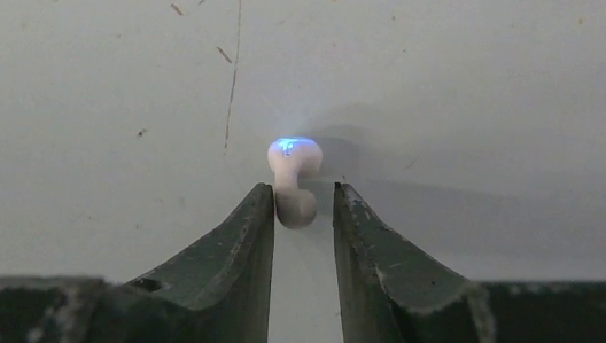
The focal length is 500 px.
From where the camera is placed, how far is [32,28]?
14.4 centimetres

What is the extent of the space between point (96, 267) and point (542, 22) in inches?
6.29

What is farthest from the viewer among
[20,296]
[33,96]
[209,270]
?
[33,96]

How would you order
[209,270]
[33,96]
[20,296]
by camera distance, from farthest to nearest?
[33,96], [209,270], [20,296]

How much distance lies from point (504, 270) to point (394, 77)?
0.241 feet

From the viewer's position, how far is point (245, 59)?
14.8cm

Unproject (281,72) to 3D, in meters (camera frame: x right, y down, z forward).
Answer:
(-0.007, -0.030, 0.150)

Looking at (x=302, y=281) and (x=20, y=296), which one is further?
(x=302, y=281)

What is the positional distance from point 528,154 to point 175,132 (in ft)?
0.368

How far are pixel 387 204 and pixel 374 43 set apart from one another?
0.051 meters

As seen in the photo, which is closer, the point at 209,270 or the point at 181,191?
the point at 209,270

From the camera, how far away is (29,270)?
6.14 inches

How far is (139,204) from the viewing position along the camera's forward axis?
0.506 feet

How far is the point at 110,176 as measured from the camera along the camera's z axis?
0.152 meters

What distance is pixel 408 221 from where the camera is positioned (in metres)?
0.160

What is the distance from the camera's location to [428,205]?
0.522ft

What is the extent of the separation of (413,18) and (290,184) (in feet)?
0.207

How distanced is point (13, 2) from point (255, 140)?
0.082 metres

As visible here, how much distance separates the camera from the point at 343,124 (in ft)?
0.503

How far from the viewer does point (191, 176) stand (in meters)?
0.154

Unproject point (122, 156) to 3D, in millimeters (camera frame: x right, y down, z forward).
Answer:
(-56, -5, 151)

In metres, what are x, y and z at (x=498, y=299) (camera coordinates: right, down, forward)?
(0.014, 0.009, 0.035)

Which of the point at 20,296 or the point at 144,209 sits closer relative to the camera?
the point at 20,296
